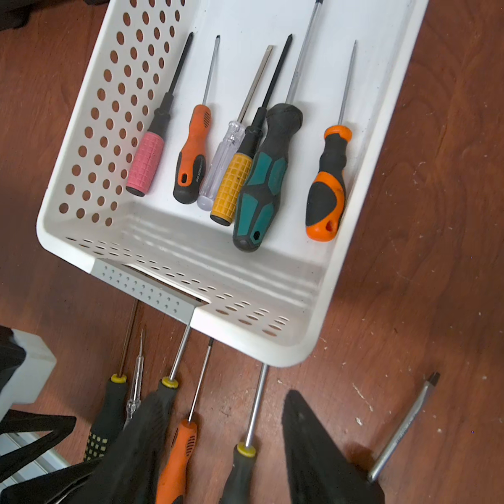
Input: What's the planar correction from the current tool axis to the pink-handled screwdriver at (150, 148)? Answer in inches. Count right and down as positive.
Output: [-2.5, -1.8]
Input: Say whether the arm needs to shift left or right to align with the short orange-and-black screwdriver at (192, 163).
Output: left
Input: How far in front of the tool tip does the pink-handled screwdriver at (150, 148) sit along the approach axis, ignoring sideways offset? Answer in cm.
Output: 21.3
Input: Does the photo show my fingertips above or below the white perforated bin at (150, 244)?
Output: below
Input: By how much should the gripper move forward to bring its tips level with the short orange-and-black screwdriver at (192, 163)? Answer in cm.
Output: 18.3
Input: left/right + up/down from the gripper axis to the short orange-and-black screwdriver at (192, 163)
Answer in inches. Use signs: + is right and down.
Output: [-0.9, -1.5]
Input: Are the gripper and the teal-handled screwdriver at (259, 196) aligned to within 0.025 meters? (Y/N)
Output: N
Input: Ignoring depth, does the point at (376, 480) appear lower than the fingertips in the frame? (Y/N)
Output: Y
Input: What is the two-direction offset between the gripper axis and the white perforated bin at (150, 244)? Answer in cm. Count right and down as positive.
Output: [-6.7, 3.4]
